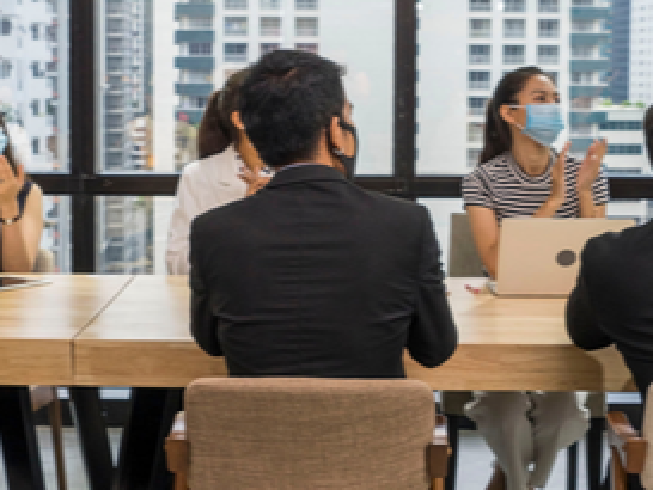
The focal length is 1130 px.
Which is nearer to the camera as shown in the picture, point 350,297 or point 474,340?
point 350,297

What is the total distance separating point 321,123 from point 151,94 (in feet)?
8.91

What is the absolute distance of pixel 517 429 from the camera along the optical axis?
3375 millimetres

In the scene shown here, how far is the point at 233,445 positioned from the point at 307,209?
0.45m

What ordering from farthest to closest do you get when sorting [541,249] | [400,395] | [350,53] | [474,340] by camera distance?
[350,53] > [541,249] > [474,340] > [400,395]

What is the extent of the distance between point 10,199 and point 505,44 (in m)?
2.26

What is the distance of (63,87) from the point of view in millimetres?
4692

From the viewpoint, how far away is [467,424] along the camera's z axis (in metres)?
3.92

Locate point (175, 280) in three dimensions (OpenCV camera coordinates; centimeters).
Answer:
(-44, 10, 327)

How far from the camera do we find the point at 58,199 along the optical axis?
4.72 meters

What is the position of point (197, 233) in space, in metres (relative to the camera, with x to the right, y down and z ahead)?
(-0.25, -0.02, 2.15)

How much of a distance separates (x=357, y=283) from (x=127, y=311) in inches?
36.7

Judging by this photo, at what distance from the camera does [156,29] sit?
4.71 metres

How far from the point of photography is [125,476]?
8.96 feet

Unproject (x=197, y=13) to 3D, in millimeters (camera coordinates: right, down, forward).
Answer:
(-544, -978, 4714)

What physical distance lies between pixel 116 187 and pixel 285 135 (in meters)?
2.67

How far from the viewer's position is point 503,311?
2.83 metres

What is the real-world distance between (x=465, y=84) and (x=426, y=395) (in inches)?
116

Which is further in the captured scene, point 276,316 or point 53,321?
point 53,321

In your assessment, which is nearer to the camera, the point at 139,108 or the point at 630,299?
the point at 630,299

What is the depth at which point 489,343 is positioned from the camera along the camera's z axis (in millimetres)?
2482

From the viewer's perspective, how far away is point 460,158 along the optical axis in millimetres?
4726

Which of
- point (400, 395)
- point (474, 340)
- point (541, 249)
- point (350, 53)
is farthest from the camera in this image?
point (350, 53)
